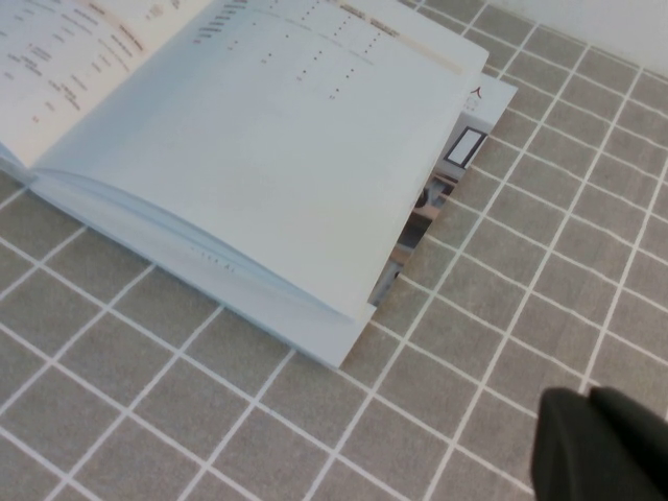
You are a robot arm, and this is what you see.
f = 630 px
The camera sees the spot at column 282, row 200 at a depth of 383 millimeters.
The camera depth at the spot at column 313, row 57 is 453 millimeters.
Seen from the camera, the spot at column 156, row 436 lies at a depth of 312 millimeters.
The real-world distance between the spot at column 223, row 130 and the spot at column 152, row 252 is approximately 98 millimeters.
Looking through the camera, the spot at column 285, row 471 is about 311 millimeters away.
In this image, the spot at column 568, row 100 is behind the spot at column 152, row 252 by roughly 130 millimeters.
